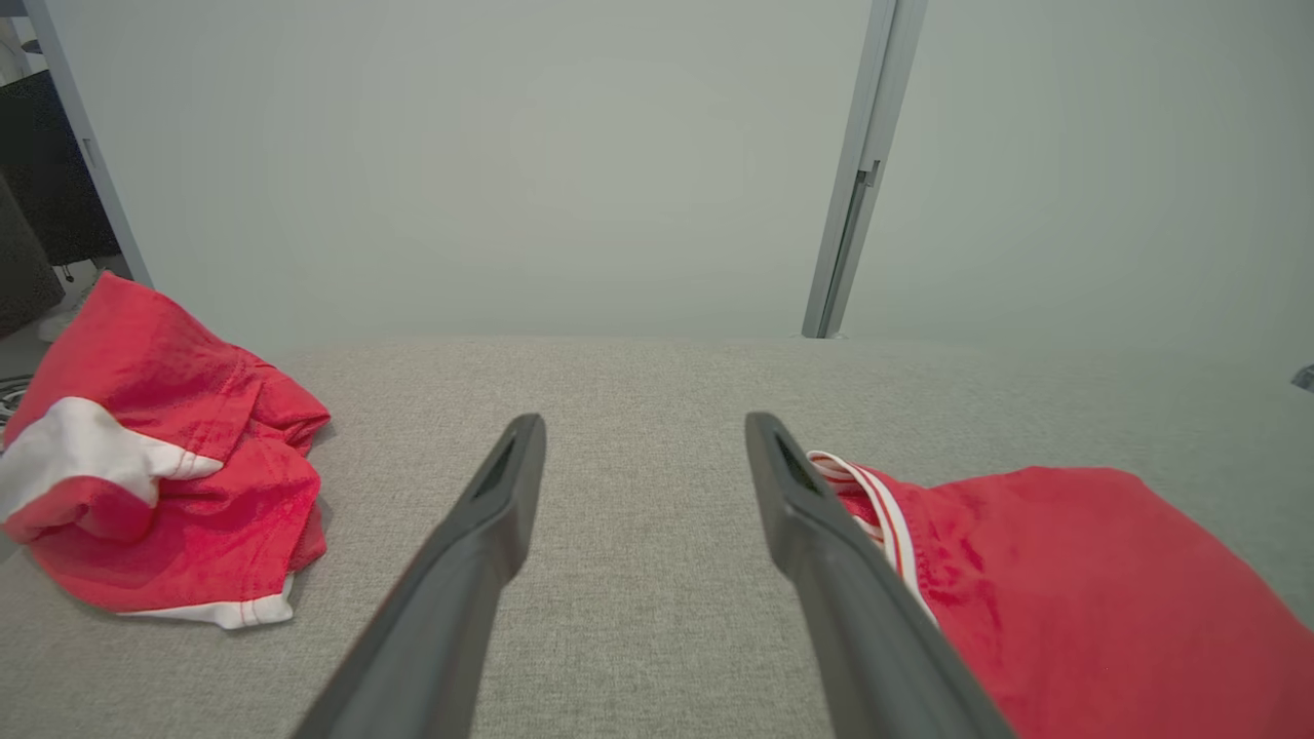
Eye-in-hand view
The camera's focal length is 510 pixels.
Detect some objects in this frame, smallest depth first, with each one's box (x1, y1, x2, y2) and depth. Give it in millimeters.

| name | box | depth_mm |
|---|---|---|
| red cloth | [809, 453, 1314, 739] | 196 |
| red cloth | [0, 274, 330, 627] | 211 |

